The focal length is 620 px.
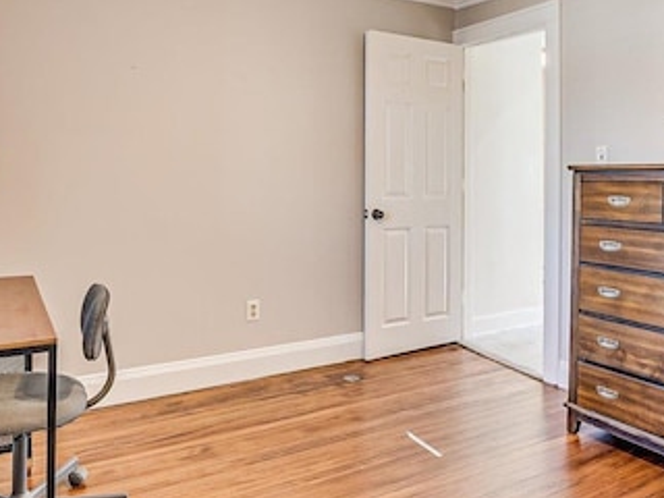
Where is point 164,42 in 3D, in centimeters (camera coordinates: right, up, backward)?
(-89, 112, -332)

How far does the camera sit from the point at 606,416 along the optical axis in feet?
9.13

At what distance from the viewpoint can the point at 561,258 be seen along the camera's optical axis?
11.6 ft

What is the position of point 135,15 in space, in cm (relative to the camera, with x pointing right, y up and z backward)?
(-103, 124, -324)

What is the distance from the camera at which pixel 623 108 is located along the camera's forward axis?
10.2ft

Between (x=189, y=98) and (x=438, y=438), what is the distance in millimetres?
2174

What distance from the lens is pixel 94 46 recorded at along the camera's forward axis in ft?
10.4

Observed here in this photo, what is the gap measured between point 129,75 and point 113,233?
0.83 metres

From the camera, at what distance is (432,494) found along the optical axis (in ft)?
8.10

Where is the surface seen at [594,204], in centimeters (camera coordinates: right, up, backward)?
(120, 21, -275)

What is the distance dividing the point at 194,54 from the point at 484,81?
217 cm

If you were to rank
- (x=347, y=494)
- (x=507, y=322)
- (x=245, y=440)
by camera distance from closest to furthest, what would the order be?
(x=347, y=494)
(x=245, y=440)
(x=507, y=322)

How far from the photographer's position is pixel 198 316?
360cm

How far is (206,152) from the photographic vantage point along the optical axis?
11.5 ft

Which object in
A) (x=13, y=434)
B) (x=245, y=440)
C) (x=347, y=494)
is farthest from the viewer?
(x=245, y=440)

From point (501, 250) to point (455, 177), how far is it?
33.2 inches

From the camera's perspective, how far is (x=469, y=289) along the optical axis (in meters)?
4.52

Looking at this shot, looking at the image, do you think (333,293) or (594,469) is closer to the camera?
(594,469)

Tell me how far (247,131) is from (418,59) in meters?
1.27

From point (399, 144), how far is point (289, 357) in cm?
151

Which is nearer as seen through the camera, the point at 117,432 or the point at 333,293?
the point at 117,432

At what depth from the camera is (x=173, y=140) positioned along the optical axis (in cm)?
341

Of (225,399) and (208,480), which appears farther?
(225,399)
